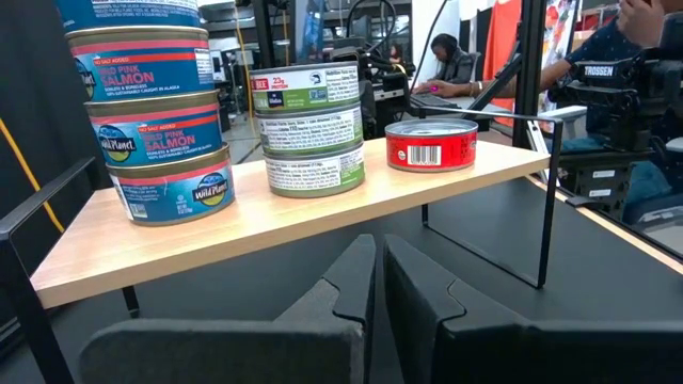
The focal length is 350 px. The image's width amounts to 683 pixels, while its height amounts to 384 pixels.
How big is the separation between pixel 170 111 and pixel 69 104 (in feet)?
5.910

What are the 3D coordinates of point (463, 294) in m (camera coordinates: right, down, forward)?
(0.023, 0.019, 0.067)

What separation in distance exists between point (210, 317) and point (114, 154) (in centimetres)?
21.8

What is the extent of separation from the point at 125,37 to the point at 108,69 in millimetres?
22

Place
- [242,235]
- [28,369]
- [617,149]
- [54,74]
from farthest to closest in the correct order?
[54,74], [617,149], [28,369], [242,235]

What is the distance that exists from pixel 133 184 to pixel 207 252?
3.00 inches

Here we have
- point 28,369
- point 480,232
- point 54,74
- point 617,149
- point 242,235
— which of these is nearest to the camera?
point 242,235

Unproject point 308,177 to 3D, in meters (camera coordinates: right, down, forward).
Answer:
(-0.027, -0.014, 0.266)

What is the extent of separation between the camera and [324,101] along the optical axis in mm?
248

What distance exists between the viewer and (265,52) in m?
1.130

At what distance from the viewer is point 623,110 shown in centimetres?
75.6

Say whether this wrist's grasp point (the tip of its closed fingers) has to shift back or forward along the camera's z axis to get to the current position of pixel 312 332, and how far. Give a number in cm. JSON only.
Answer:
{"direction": "back", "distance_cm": 7.4}

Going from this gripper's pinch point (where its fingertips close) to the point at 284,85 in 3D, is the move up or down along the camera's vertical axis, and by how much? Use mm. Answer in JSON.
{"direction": "up", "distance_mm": 96}

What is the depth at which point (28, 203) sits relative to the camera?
209mm

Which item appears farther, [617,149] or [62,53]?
[62,53]

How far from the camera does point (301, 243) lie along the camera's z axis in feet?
1.696

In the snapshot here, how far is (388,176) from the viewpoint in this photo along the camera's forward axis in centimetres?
30.9

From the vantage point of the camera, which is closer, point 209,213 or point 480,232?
point 209,213

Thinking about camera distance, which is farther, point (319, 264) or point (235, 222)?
point (319, 264)

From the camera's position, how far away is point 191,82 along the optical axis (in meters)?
0.227

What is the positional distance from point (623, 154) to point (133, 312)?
39.60 inches

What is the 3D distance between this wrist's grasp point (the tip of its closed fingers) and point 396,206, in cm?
15.7

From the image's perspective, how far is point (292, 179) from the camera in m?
0.269

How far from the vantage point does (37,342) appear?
0.597 feet

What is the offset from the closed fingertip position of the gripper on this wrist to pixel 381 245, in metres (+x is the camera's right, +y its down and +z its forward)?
(0.043, 0.052, 0.384)

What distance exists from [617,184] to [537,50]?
1.283 ft

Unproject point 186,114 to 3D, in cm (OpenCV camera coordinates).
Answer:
(-10.5, -5.4, 22.8)
